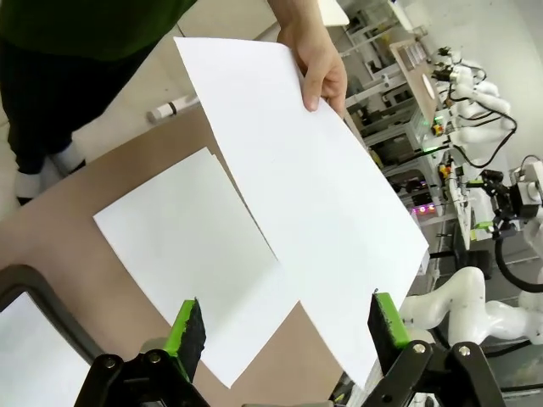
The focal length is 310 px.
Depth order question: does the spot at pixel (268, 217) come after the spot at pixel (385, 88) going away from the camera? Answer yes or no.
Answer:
No.
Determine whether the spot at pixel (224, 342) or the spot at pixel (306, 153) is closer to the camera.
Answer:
The spot at pixel (306, 153).
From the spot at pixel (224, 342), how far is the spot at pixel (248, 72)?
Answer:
35.5 centimeters.
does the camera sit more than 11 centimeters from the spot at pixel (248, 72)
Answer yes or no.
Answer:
Yes.
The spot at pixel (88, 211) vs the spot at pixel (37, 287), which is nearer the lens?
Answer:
The spot at pixel (37, 287).
